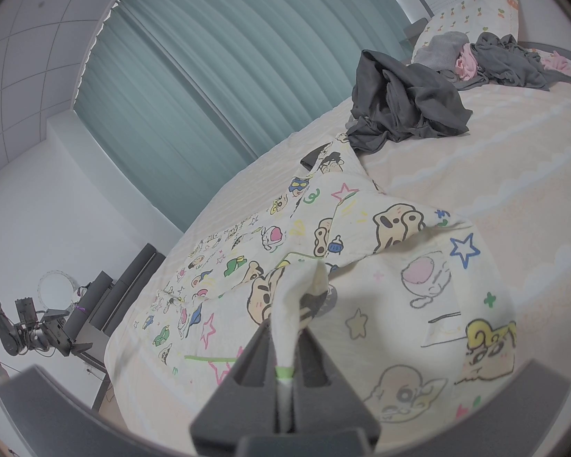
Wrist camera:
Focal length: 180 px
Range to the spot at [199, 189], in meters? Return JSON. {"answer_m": 1.872}
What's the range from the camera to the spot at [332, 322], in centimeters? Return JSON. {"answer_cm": 12.4}
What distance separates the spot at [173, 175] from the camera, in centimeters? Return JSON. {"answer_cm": 177.0}
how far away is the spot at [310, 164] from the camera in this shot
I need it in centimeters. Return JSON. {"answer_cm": 36.8}
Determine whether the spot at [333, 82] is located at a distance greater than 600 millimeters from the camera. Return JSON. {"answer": true}
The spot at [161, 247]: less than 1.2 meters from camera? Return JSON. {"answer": false}
